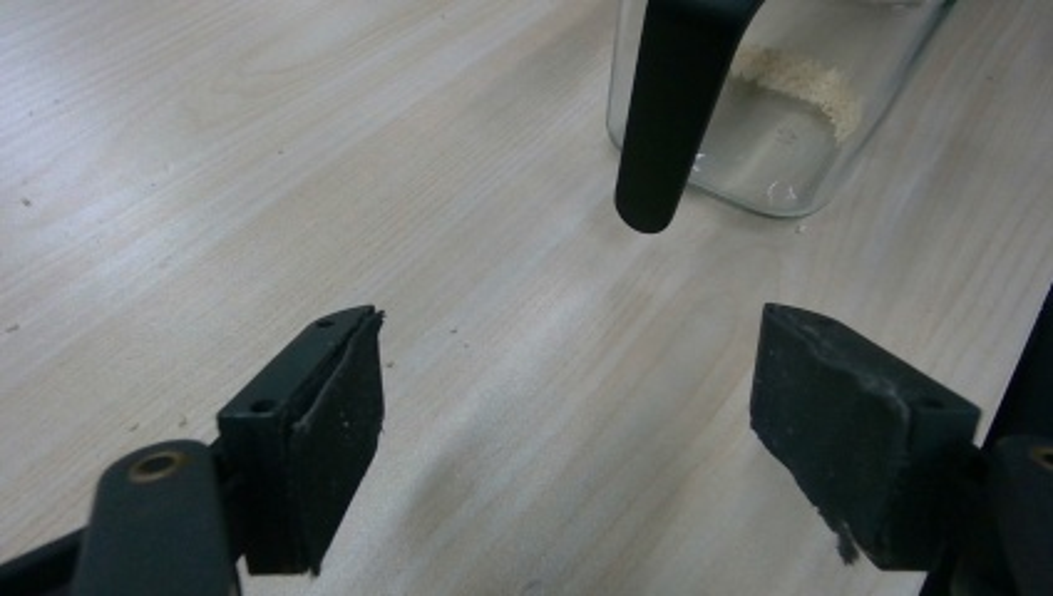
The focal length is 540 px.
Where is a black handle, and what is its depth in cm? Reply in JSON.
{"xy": [691, 31], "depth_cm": 9.9}
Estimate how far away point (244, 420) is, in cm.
6.2
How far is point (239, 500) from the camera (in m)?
0.064
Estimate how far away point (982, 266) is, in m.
0.149
